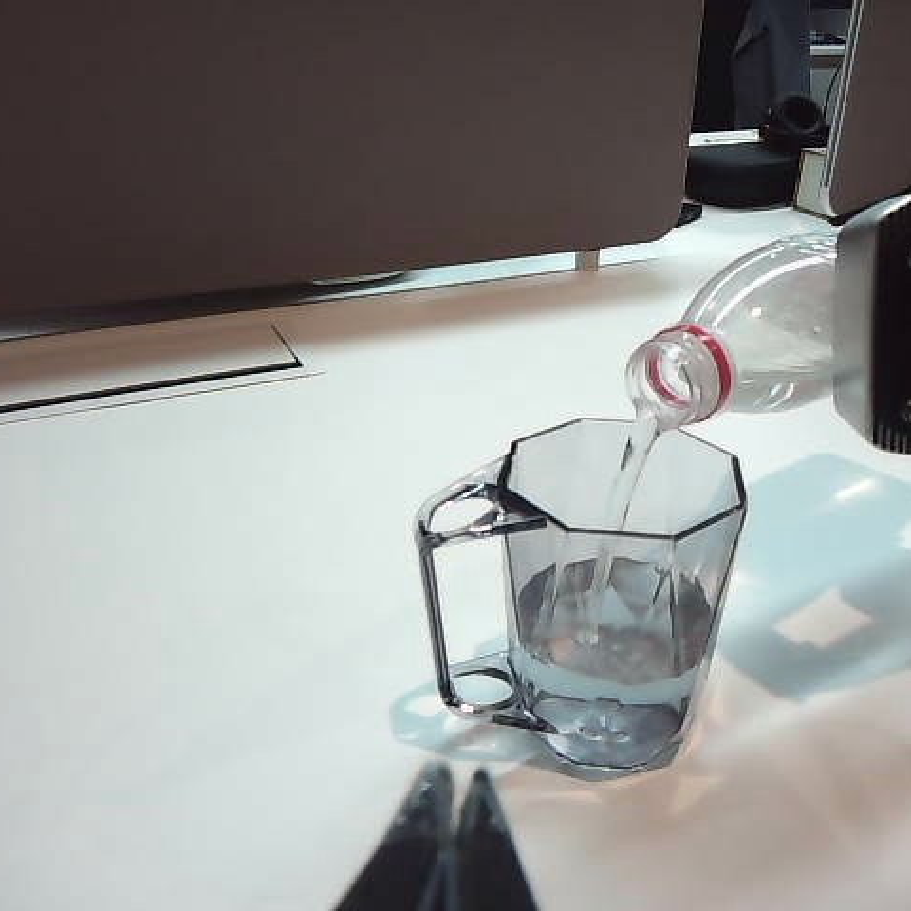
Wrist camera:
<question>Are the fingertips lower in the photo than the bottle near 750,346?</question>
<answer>yes</answer>
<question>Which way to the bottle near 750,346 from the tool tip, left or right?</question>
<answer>right</answer>
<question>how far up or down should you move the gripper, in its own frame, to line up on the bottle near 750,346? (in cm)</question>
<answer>3.2 cm down</answer>
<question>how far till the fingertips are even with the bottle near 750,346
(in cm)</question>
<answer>21.7 cm</answer>
